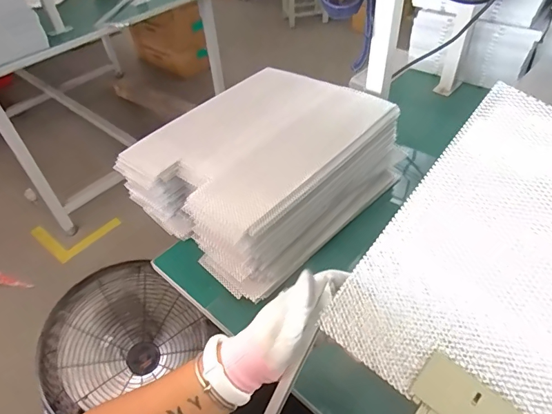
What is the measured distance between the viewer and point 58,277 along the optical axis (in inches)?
67.40

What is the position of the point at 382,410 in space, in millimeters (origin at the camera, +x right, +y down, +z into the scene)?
(176, 336, 669)

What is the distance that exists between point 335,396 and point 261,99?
0.52 metres

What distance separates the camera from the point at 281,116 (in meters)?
0.65

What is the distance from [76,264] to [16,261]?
0.759ft

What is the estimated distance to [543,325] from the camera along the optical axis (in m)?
0.34

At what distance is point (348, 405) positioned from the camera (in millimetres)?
685

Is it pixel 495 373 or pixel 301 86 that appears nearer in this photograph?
pixel 495 373

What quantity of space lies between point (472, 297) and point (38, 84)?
95.91 inches

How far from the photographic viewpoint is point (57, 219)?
1654 millimetres

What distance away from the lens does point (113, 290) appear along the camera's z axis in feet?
3.33

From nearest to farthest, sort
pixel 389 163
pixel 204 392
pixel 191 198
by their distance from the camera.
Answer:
pixel 204 392 < pixel 191 198 < pixel 389 163

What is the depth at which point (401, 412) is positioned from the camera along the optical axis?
658 millimetres

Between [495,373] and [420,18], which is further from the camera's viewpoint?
[420,18]

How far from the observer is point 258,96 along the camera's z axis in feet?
2.25

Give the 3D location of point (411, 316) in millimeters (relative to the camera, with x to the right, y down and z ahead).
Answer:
(120, 97, 360)

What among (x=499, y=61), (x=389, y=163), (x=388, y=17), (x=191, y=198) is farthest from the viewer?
(x=499, y=61)

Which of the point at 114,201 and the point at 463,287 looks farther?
the point at 114,201

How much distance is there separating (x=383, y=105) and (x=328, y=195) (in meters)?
0.18

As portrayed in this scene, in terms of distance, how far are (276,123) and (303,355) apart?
1.206ft

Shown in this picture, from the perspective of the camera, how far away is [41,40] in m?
1.20

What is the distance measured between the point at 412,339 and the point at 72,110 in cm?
216.3

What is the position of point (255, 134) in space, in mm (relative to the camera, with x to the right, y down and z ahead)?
(-31, -110, 619)
